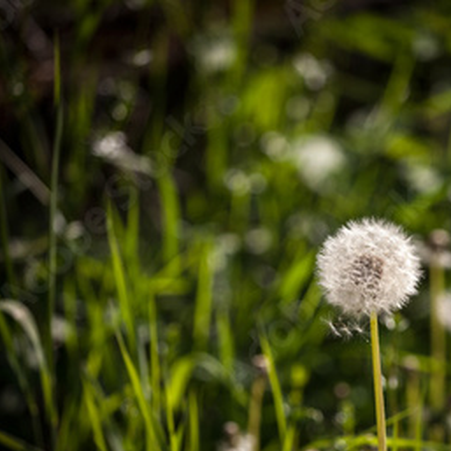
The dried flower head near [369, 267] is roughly 5 centimeters across.
